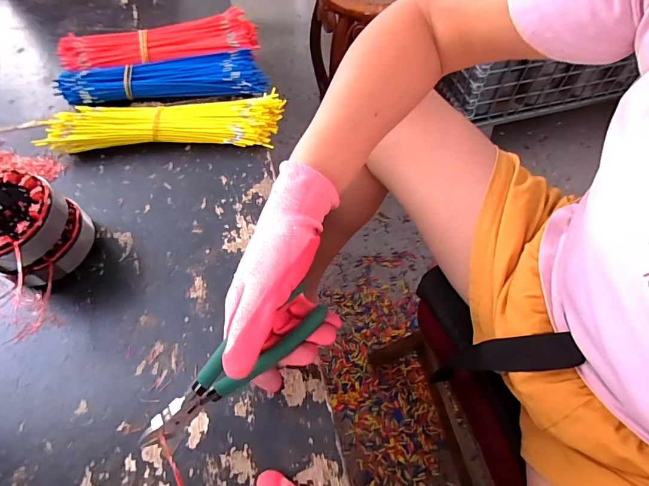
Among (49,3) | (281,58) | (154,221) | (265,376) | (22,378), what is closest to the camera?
(265,376)

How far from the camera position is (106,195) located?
423 millimetres

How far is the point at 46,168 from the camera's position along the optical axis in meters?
0.440

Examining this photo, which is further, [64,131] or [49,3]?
[49,3]

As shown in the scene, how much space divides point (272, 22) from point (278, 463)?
1.672 metres

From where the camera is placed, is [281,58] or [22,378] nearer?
[22,378]

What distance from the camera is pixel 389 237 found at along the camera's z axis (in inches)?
41.23

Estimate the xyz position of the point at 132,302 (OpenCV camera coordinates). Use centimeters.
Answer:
(-17.8, 5.5, 35.9)

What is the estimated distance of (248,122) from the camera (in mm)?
448

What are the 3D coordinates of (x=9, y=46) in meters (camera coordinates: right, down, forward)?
(-0.461, -0.287, 0.564)

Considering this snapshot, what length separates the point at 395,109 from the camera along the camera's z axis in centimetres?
31.9

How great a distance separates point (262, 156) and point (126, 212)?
158 mm

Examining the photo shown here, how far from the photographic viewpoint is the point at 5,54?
21.91 inches

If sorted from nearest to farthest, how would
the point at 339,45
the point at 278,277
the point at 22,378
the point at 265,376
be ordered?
the point at 278,277
the point at 265,376
the point at 22,378
the point at 339,45

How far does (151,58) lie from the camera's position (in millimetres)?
507

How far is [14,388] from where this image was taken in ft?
1.059

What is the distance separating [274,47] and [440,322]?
1.316 meters

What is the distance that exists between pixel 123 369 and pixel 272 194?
8.00 inches

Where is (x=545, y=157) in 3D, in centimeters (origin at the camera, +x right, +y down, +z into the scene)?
(68.2, -26.5, 119.2)

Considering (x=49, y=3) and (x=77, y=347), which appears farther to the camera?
(x=49, y=3)

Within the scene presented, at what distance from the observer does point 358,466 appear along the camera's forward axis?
2.534 ft

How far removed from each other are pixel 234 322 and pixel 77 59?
46.3 cm

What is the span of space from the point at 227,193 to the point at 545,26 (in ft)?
1.030
